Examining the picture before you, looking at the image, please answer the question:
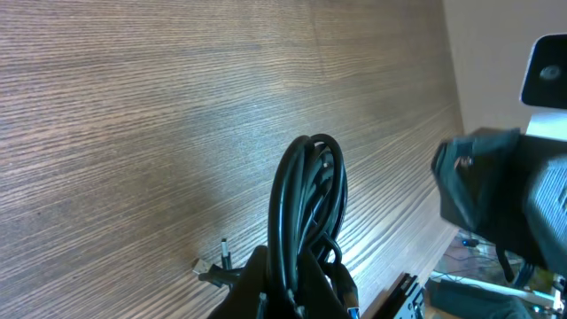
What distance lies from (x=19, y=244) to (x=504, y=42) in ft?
2.647

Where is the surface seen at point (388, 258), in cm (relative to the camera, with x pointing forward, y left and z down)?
(45.2, -16.5, 15.5)

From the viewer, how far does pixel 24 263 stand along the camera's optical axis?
0.177 metres

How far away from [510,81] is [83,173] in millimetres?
766

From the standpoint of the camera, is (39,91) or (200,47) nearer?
(39,91)

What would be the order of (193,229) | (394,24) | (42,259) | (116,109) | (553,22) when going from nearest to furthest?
1. (42,259)
2. (116,109)
3. (193,229)
4. (394,24)
5. (553,22)

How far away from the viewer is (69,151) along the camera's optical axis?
194 mm

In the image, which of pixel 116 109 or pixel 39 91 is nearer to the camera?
pixel 39 91

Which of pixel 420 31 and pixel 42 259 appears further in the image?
pixel 420 31

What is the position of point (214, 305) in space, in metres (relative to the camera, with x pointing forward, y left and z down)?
(0.259, 0.063, 0.131)

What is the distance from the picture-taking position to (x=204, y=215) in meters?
0.255

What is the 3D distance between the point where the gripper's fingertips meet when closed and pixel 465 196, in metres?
0.117

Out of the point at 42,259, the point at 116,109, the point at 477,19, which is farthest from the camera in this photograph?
the point at 477,19

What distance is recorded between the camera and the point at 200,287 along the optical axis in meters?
0.251

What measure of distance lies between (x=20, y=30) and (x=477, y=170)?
0.957ft

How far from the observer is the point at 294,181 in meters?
0.088

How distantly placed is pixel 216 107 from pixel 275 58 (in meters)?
0.097

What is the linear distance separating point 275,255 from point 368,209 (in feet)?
1.210

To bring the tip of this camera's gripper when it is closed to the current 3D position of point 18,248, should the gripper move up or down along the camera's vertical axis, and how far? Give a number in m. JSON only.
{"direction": "down", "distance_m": 0.021}

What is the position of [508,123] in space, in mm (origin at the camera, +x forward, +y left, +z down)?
(634, -502, -82)

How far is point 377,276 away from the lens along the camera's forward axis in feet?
1.410

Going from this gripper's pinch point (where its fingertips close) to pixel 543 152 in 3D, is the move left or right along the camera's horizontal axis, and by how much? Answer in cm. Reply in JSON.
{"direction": "right", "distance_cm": 14.5}

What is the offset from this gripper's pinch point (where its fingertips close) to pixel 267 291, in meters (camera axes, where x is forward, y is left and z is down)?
(-0.022, 0.003, 0.000)

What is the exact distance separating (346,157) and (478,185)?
0.230 m

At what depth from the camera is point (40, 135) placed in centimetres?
18.4

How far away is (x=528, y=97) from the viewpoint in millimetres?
174

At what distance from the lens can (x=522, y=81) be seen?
592 millimetres
